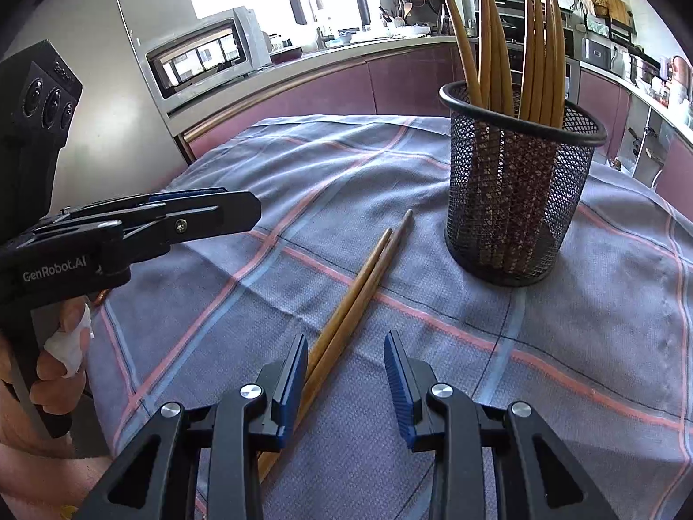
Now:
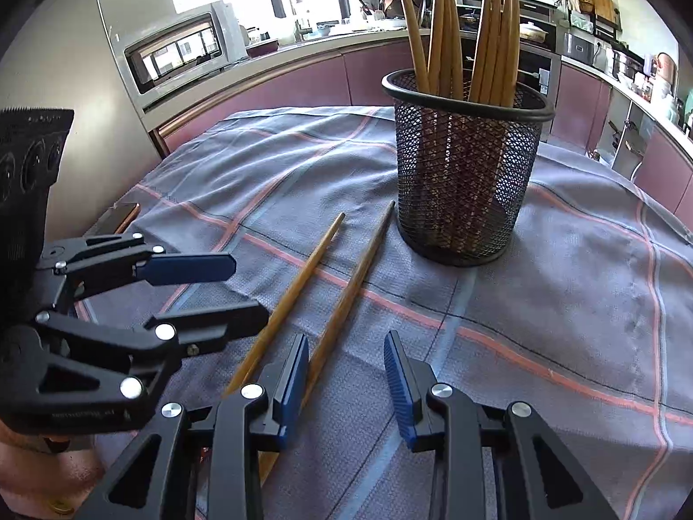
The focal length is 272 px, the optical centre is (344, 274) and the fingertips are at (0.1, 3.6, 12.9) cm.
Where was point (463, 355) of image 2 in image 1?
[515, 378]
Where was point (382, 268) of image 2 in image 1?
[434, 288]
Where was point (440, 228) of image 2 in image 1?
[493, 247]
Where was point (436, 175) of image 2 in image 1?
[489, 193]
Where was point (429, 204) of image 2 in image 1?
[483, 223]
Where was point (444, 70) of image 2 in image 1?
[494, 84]
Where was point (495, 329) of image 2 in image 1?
[544, 351]
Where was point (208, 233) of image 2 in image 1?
[243, 244]
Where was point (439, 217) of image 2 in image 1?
[493, 236]
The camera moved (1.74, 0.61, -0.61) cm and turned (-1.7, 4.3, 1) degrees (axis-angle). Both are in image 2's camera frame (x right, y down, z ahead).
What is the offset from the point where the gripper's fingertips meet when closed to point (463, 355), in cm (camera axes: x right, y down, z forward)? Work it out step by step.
In image 1: (515, 378)
Lens distortion: too large to triangulate
Estimated depth ≈ 11.6 cm
Right of the camera ≈ 5.6 cm
Down from the camera ≈ 3.9 cm
Offset = (right, down, depth) - fingertips = (5.6, 3.9, 11.6) - (0.1, 3.6, 12.9) = (5.5, 0.3, -1.3) cm
Is that point where the fingertips would close? no
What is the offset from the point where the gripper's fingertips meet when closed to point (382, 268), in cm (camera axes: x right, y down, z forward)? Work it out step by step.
In image 1: (434, 288)
Lens distortion: too large to triangulate
Estimated depth ≈ 15.7 cm
Right of the camera = (x - centre x) · depth / focal length = (382 - 344) · 15.7 / 272 = 2.2 cm
Down from the camera = (y - centre y) · depth / focal length = (268 - 274) · 15.7 / 272 = -0.3 cm
Offset = (right, down, depth) - fingertips = (2.2, -0.3, 15.7) - (0.1, 3.6, 12.9) = (2.1, -3.9, 2.8) cm
Is that point where the fingertips would close? no
